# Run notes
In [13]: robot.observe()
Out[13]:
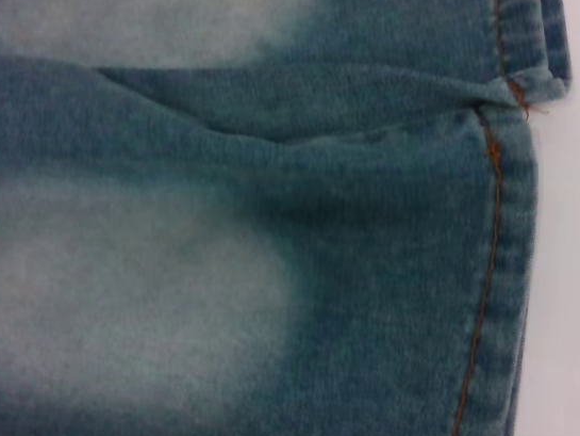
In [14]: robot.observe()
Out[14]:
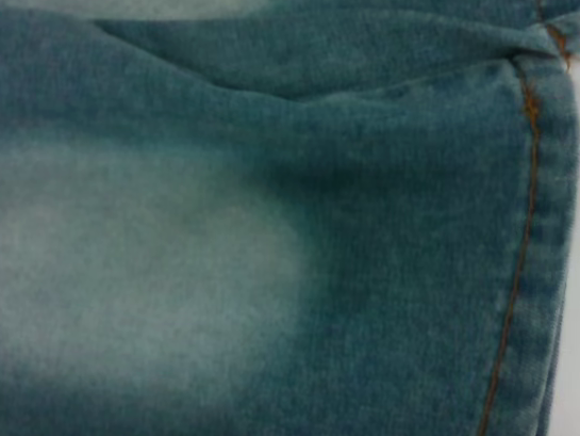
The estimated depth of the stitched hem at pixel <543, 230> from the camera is 7.7 in.
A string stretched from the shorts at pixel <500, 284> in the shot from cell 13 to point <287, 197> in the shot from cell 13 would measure 3.2 in.
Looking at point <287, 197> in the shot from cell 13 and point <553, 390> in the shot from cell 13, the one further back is point <287, 197> in the shot from cell 13.
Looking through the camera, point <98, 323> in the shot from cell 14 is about 9.1 in away.
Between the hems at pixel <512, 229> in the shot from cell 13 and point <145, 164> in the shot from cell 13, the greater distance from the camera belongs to point <145, 164> in the shot from cell 13.
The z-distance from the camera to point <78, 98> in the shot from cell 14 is 9.2 in.
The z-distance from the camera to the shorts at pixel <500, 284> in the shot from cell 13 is 8.5 in.
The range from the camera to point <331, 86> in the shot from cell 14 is 8.8 in.
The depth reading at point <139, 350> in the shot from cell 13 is 9.6 in.
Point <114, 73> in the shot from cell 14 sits 9.1 in from the camera.
